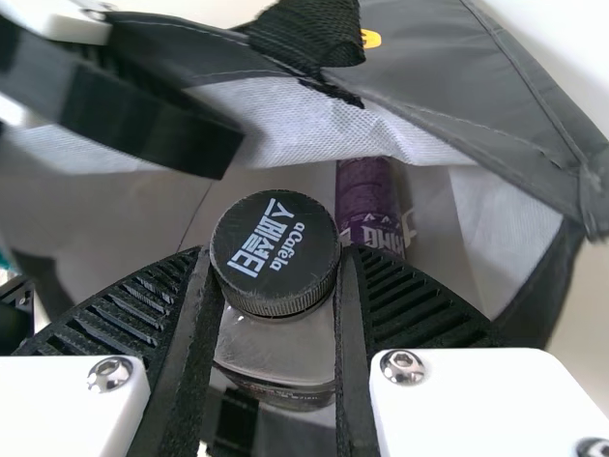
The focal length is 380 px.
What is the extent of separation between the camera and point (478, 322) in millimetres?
80

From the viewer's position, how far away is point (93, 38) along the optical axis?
12.6cm

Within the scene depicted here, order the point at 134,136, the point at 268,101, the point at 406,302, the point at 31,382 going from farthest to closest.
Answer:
the point at 268,101, the point at 134,136, the point at 406,302, the point at 31,382

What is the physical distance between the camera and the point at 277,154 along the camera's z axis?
0.159m

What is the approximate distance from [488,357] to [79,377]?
0.070 meters

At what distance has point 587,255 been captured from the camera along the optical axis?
29.5 cm

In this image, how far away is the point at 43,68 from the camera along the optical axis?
11.4cm

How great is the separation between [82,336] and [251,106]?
10.5cm

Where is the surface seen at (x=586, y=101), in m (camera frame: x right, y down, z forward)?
(0.251, -0.113, 0.334)

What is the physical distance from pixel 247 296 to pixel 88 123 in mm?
78

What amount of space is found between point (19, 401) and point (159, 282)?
43 mm

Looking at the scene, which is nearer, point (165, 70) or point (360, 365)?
point (360, 365)

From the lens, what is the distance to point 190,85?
5.76 inches

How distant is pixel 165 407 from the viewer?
6.4cm

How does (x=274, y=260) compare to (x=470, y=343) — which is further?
(x=274, y=260)

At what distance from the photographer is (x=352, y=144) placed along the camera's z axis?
0.149 meters

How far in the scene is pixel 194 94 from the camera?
14.7 centimetres

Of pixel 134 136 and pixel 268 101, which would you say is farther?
pixel 268 101

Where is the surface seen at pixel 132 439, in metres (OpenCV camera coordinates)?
(-0.027, 0.033, 0.059)

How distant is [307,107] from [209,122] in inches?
1.51

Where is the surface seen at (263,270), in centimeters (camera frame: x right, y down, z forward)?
(-1.1, 1.1, 10.5)

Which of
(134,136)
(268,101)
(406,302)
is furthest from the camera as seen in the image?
(268,101)
